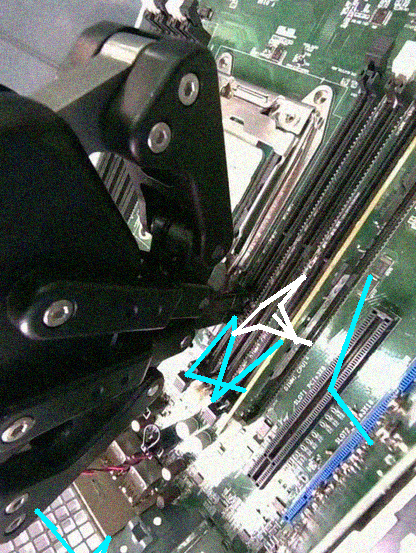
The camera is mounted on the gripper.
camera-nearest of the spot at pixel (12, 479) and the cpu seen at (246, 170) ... the spot at pixel (12, 479)
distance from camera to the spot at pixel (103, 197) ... 7.2 centimeters
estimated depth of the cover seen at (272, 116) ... 14.5 centimeters
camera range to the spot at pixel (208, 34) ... 16.8 centimeters
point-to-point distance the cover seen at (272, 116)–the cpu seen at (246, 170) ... 2.4 centimeters
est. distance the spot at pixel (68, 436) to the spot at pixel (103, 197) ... 6.9 centimeters
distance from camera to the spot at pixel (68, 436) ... 9.6 centimeters
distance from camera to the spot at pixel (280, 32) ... 14.8 centimeters
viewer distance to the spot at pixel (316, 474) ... 13.6 centimeters
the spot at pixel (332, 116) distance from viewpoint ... 13.6 centimeters
